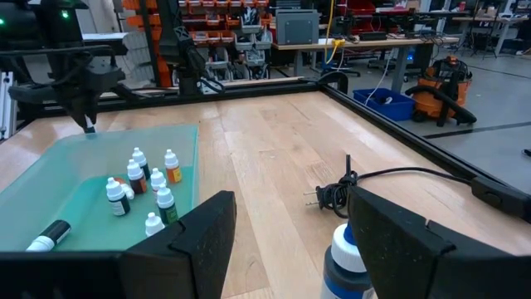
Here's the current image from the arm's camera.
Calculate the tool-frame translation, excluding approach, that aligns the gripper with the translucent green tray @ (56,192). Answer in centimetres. Go 28.6 cm left and 11.6 cm down.
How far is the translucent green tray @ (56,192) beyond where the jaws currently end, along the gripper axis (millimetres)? About 209 mm, forward only.
